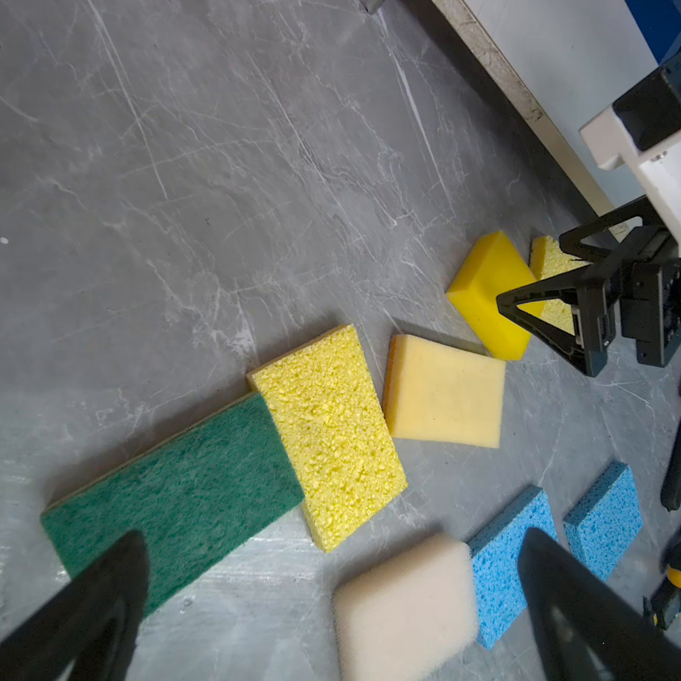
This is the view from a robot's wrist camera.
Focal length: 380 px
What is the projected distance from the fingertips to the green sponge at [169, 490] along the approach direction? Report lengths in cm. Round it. 8 cm.
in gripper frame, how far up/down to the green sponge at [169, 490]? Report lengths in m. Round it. Down by 0.07 m.
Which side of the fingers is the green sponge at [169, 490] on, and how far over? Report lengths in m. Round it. Left by 0.09 m.
